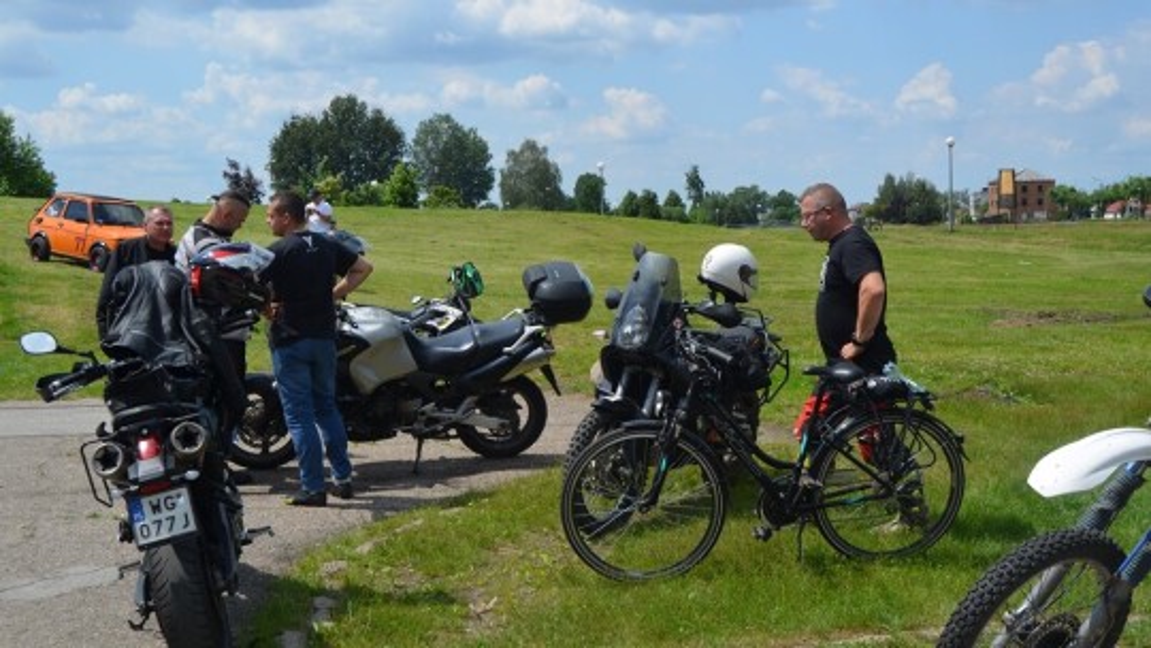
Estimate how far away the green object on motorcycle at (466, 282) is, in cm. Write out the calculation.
Opposite edges: (459, 265), (475, 298)
True size ≈ 28.3 cm
Size in the image = √((475 - 459)² + (298 - 265)²) = 37 px
Focal length ≈ 1280 px
Distance = focal length · true size / size in the image = 1280 · 28.3 / 37 = 979.0 cm
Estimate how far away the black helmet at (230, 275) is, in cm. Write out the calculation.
Opposite edges: (188, 264), (271, 264)
True size ≈ 37.2 cm
Size in the image = 271 - 188 = 83 px
Distance = focal length · true size / size in the image = 1280 · 37.2 / 83 = 573.7 cm
